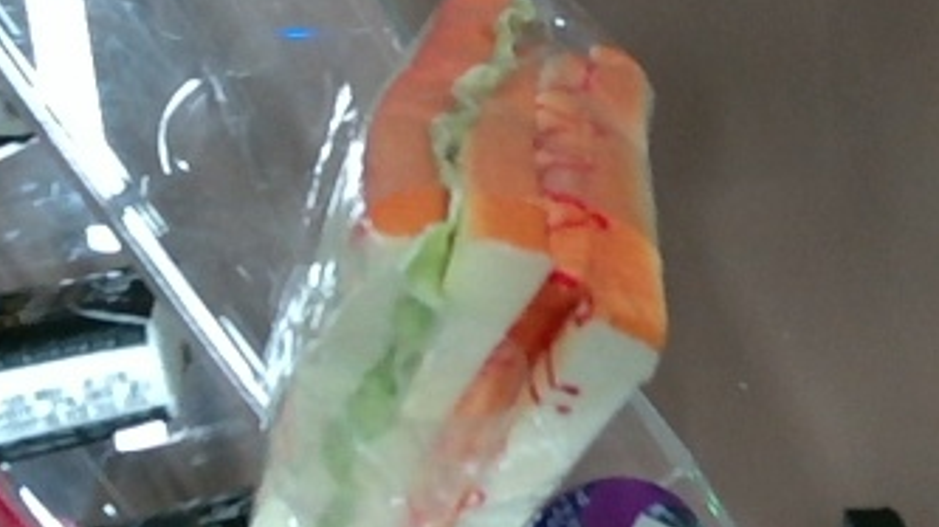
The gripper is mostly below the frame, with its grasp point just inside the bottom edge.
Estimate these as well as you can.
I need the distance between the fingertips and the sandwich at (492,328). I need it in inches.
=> 1.1
